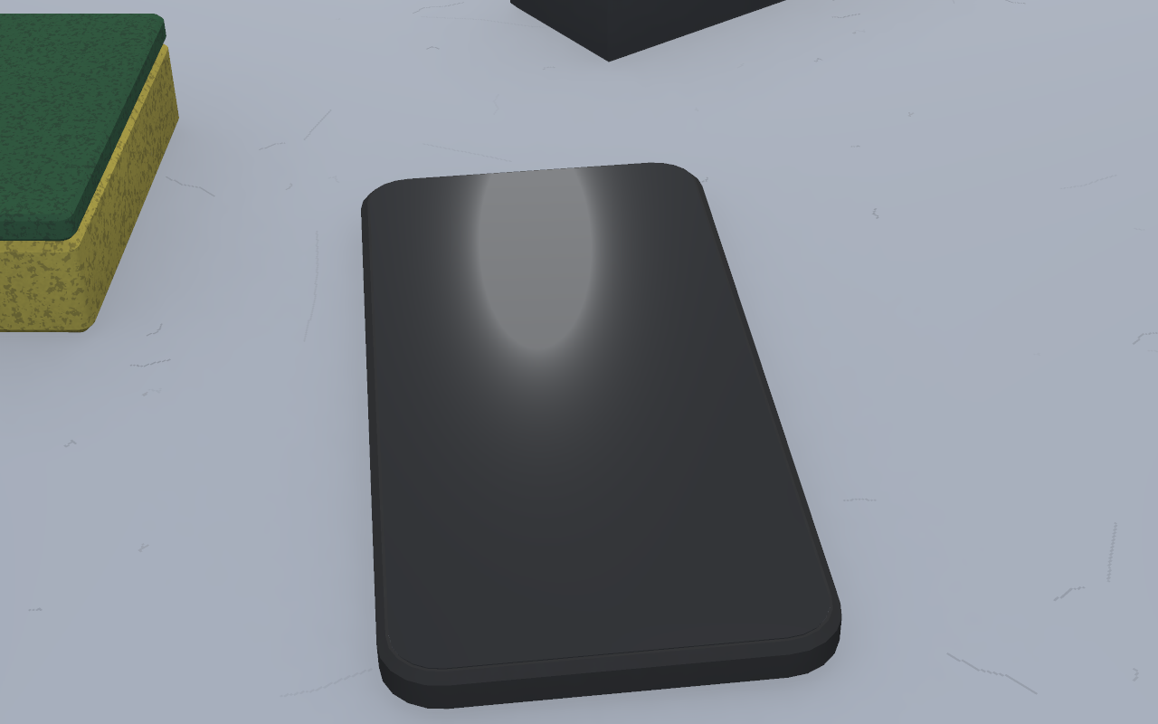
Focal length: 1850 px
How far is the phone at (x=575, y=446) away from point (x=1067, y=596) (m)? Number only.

0.086

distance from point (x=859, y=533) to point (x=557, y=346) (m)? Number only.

0.069

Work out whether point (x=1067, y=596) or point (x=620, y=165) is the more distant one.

point (x=620, y=165)

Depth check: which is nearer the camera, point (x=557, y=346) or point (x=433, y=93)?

point (x=557, y=346)

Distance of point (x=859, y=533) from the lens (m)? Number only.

0.318

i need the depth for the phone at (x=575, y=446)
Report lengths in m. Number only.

0.325

